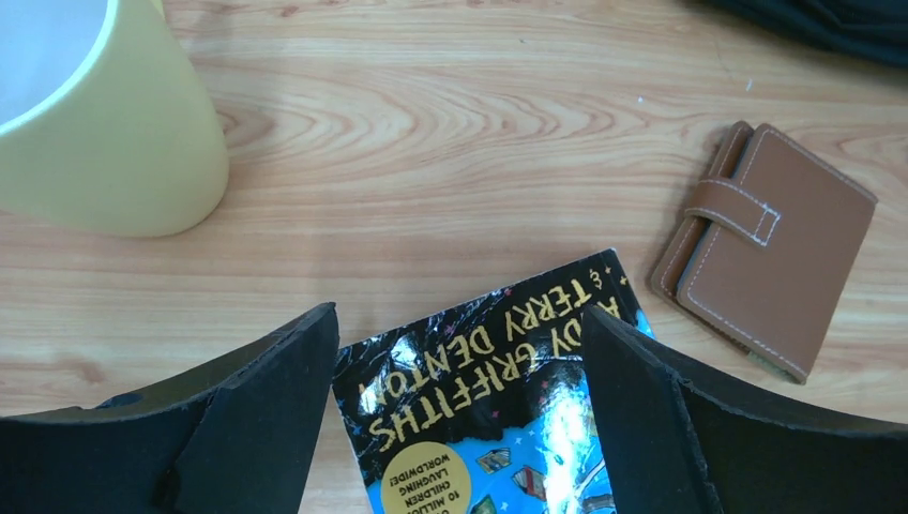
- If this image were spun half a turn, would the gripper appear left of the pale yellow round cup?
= yes
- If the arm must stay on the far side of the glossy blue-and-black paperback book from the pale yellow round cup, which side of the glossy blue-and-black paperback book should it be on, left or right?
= right
